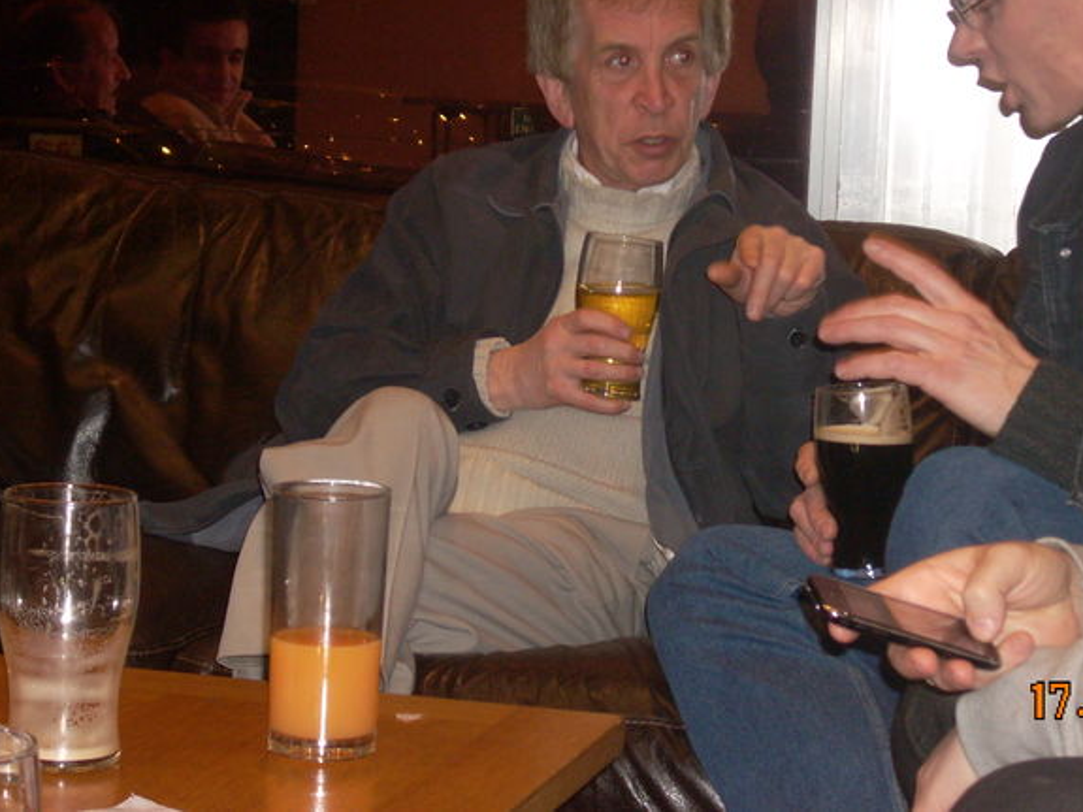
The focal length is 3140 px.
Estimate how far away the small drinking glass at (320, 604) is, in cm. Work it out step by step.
Endpoints: (331, 480), (322, 762)
Actual span ~ 16.8 cm
Span in the image = sqrt((331 - 322)**2 + (762 - 480)**2) = 282 px
Depth = focal length * actual span / span in the image = 3140 * 16.8 / 282 = 187.1 cm
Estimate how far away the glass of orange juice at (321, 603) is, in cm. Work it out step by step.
Endpoints: (331, 478), (323, 762)
Actual span ~ 16.9 cm
Span in the image = sqrt((331 - 323)**2 + (762 - 478)**2) = 284 px
Depth = focal length * actual span / span in the image = 3140 * 16.9 / 284 = 186.9 cm
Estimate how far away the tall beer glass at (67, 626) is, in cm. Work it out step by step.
Endpoints: (74, 483), (57, 769)
Actual span ~ 16.6 cm
Span in the image = sqrt((74 - 57)**2 + (769 - 483)**2) = 287 px
Depth = focal length * actual span / span in the image = 3140 * 16.6 / 287 = 181.6 cm
